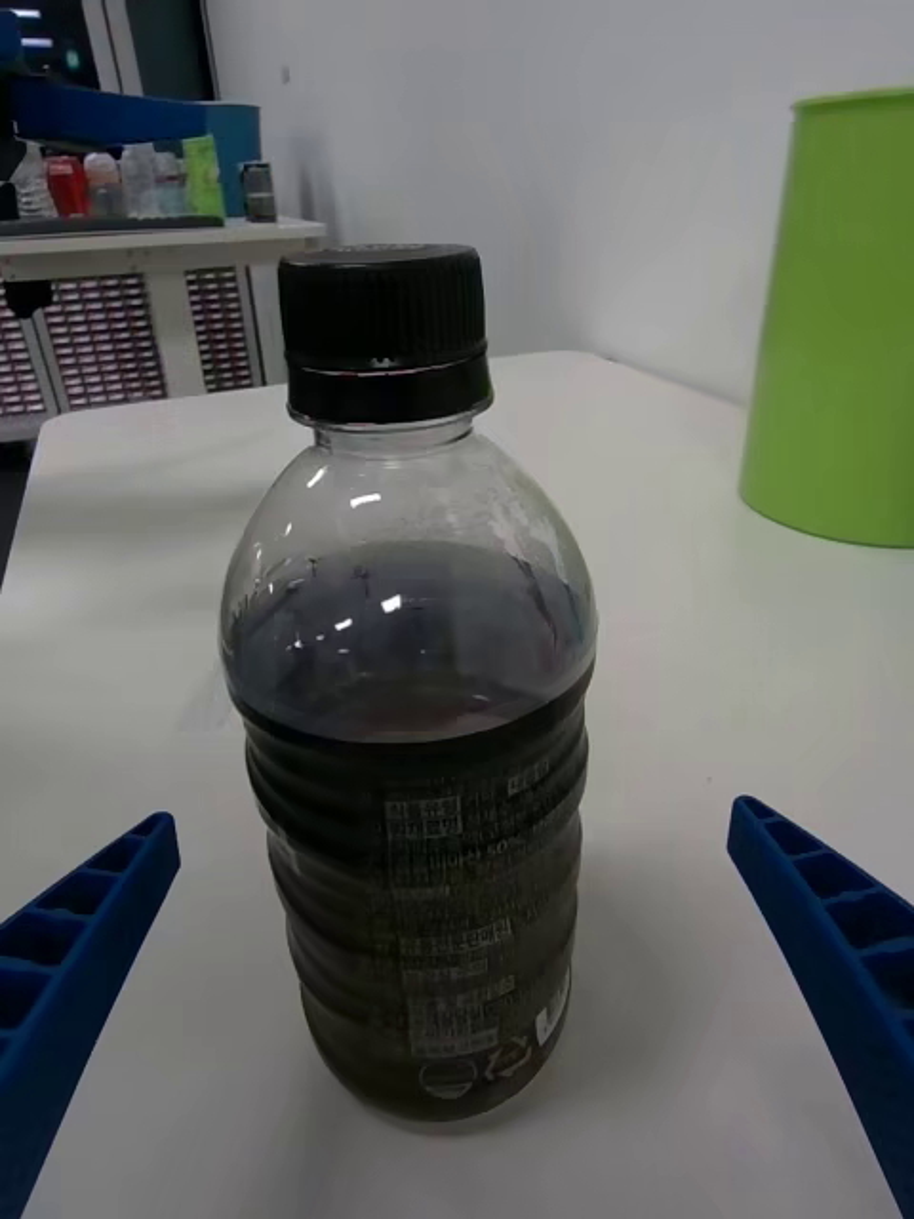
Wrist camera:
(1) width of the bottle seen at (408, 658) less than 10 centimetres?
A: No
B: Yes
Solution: B
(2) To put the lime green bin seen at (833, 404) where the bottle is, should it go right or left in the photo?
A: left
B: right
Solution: A
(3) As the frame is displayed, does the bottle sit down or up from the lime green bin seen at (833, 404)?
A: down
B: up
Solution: A
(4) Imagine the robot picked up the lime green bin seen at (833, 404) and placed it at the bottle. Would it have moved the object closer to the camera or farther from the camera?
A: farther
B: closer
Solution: B
